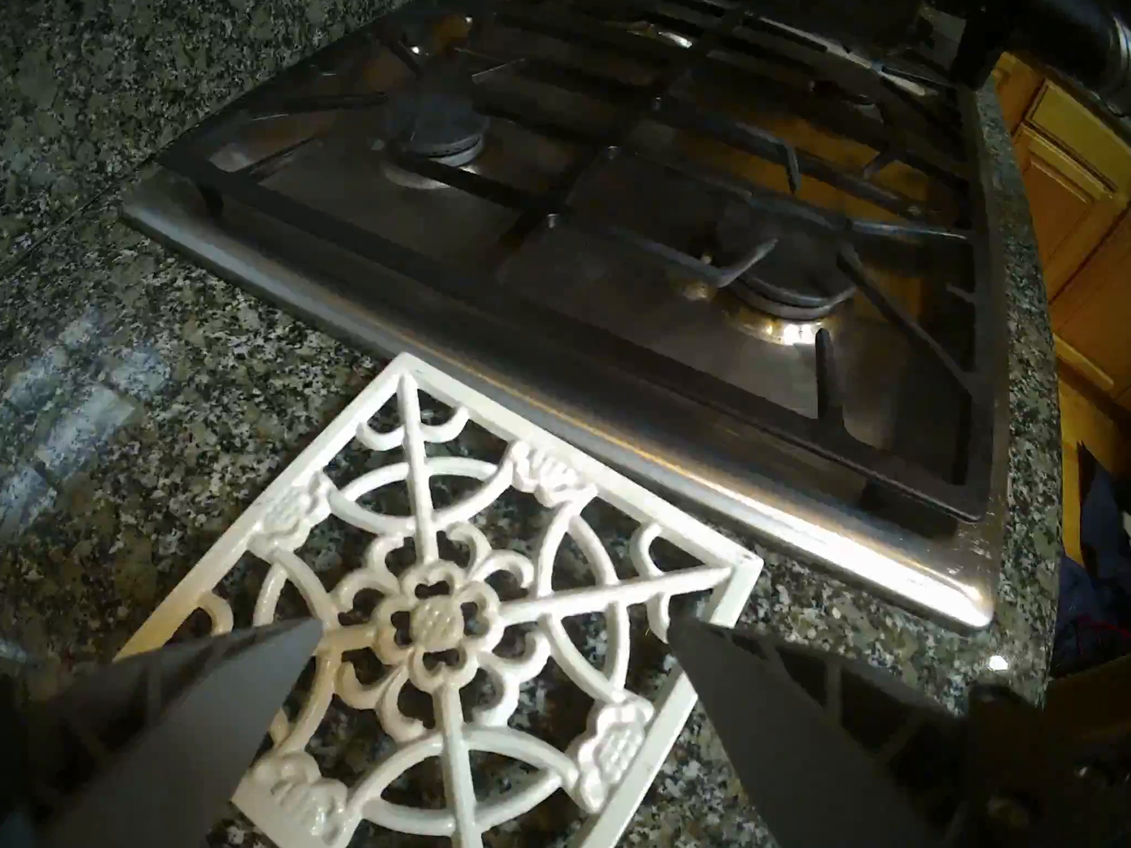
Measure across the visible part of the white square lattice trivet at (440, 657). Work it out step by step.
Actual size ≈ 17.1 cm
Edge pixels: (239, 518), (642, 797)
Size in pixels = √((642 − 239)² + (797 − 518)²) = 490 px
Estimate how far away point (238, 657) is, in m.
0.087
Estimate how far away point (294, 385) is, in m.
0.249
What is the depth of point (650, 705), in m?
0.170
